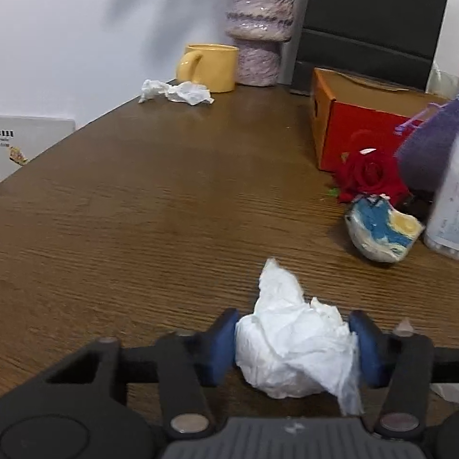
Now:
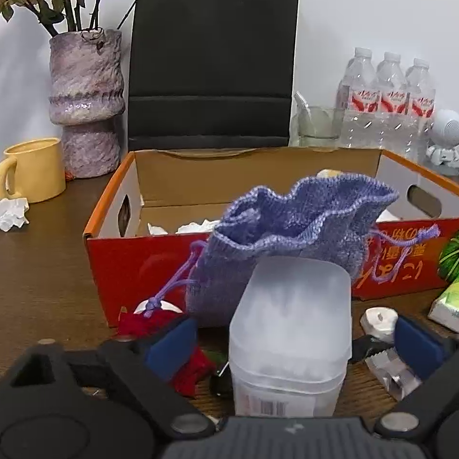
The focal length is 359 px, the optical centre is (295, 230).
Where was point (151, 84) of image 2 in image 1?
[324, 22]
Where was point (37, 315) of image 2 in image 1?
[252, 155]
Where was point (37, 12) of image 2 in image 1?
out of view
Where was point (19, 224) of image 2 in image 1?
[209, 101]
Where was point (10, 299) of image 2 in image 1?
[221, 143]
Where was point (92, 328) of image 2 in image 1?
[303, 168]
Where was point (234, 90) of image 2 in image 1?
[389, 44]
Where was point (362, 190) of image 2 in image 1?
out of view
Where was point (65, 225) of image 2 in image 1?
[248, 110]
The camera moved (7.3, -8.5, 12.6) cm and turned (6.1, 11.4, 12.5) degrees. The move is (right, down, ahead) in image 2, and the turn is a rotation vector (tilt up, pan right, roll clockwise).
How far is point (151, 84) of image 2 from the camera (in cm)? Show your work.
Same point in image 1: (324, 22)
Lens distortion: too large to triangulate
Depth by eye ≈ 47.1 cm
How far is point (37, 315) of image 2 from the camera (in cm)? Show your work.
Same point in image 1: (252, 155)
Lens distortion: too large to triangulate
Depth by eye ≈ 21.6 cm
